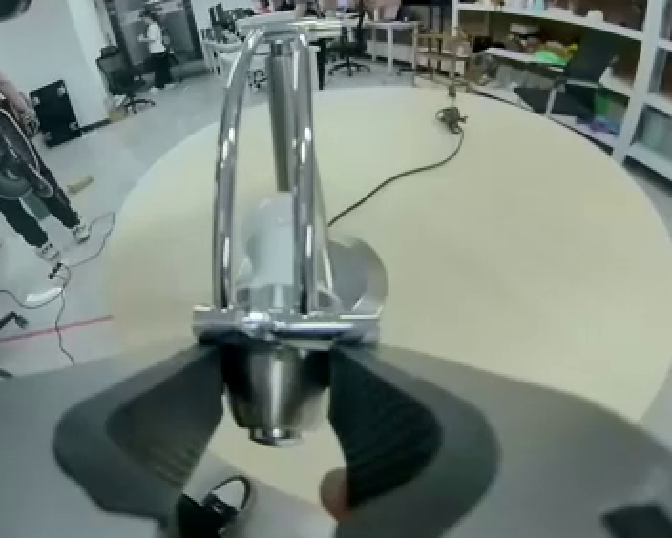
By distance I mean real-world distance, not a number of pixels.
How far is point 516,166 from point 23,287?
221.9 cm

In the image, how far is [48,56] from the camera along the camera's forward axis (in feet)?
6.004

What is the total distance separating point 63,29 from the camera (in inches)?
68.43

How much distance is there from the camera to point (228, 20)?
2.356m

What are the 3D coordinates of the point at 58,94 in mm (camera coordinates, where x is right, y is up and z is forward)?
(-3574, 2092, 2159)

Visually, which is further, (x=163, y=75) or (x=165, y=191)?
(x=163, y=75)

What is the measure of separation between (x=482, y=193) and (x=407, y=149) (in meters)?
0.165

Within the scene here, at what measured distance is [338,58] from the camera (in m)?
3.867

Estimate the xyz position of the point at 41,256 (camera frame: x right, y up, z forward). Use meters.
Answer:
(-1.776, -0.040, 1.223)

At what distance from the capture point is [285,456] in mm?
209

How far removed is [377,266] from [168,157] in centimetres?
52.9

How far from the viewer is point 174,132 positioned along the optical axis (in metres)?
2.518

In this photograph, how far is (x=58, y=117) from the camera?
2329 millimetres

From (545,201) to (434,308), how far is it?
268 millimetres

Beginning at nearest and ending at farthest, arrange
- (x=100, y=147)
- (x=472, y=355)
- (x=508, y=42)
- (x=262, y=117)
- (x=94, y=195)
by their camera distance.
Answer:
(x=472, y=355) → (x=262, y=117) → (x=94, y=195) → (x=508, y=42) → (x=100, y=147)

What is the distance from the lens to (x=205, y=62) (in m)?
4.083

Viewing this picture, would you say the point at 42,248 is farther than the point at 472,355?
Yes

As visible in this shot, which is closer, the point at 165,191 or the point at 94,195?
the point at 165,191

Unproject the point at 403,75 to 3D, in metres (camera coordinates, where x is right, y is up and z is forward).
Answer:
(1.062, 2.617, 3.438)

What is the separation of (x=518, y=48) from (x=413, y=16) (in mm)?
1872

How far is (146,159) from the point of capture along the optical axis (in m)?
2.141

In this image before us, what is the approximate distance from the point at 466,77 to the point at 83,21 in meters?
5.111

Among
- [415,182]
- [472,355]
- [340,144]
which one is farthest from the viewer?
[340,144]
